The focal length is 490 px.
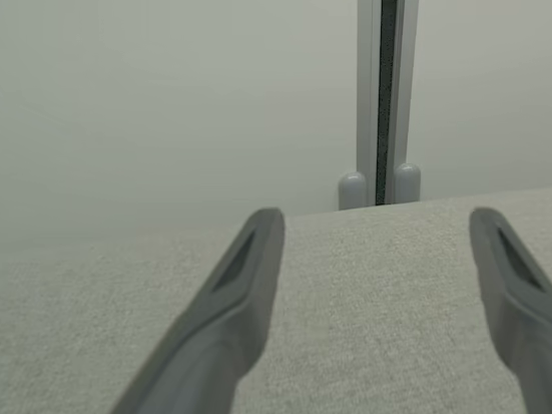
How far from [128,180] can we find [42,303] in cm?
39.7

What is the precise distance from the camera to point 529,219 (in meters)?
0.320

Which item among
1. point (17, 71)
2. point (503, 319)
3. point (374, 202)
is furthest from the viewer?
point (374, 202)

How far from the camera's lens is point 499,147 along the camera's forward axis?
70.9 centimetres

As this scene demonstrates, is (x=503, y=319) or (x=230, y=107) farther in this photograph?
(x=230, y=107)

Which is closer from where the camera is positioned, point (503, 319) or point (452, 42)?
point (503, 319)

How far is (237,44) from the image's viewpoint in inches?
23.89

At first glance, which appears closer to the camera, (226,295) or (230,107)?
(226,295)

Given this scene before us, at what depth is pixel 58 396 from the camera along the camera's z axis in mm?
224

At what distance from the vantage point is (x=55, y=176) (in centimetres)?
66.4

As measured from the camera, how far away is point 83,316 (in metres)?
0.275

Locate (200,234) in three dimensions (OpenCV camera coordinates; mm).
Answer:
(-50, 19, 360)

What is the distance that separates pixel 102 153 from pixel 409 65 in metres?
0.405

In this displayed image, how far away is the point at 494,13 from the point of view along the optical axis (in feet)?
2.010

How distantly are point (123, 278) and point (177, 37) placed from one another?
376 millimetres

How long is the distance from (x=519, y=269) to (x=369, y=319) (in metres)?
0.168

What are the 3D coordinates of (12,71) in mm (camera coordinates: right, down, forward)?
(-281, -147, 605)

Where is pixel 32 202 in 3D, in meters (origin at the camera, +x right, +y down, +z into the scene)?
(-0.293, -0.004, 0.677)

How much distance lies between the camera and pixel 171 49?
0.604 metres

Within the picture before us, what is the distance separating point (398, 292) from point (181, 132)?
1.485 ft

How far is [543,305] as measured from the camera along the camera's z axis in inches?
2.82

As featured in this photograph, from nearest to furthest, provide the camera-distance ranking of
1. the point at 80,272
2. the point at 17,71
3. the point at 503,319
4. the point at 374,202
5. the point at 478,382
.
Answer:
the point at 503,319 < the point at 478,382 < the point at 80,272 < the point at 17,71 < the point at 374,202

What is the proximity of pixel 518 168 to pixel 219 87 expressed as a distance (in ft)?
1.556
